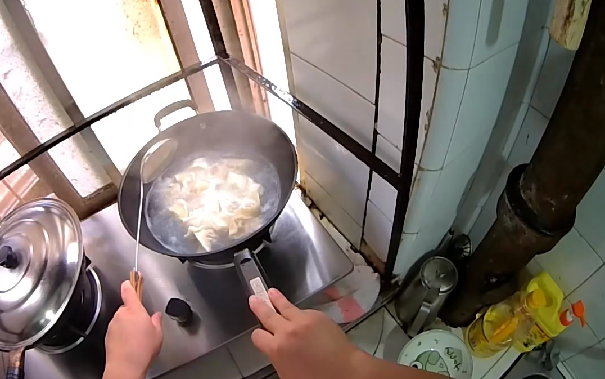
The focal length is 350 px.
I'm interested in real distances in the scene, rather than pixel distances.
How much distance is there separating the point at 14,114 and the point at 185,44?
41.9 cm

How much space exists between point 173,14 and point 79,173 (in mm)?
453

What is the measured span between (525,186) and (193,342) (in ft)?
2.324

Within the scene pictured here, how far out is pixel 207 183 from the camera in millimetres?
654

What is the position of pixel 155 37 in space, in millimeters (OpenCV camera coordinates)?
(-313, -341, 665)

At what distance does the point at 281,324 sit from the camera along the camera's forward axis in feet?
1.172

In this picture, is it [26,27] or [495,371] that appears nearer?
[26,27]

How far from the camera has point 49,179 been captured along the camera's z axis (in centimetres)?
69.1

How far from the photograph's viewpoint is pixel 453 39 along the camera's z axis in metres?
0.293

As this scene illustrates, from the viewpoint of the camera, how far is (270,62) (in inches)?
33.11

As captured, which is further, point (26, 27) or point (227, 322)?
point (227, 322)

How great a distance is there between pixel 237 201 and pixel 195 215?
0.081 m

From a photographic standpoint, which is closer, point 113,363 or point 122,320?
point 113,363

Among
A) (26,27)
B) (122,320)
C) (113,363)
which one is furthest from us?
(26,27)

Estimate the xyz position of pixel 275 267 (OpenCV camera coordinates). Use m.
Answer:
(-0.049, 0.149, 0.651)

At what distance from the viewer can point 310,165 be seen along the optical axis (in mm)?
772

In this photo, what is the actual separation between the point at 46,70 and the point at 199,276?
0.533 metres

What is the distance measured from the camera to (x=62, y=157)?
672 mm

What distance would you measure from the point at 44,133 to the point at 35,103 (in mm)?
84

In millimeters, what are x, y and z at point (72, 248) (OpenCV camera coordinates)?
(-399, 104, 505)

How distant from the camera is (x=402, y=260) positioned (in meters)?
0.639

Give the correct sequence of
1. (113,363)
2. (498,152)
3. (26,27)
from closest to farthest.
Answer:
(113,363)
(26,27)
(498,152)

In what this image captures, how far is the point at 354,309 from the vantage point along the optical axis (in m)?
0.636
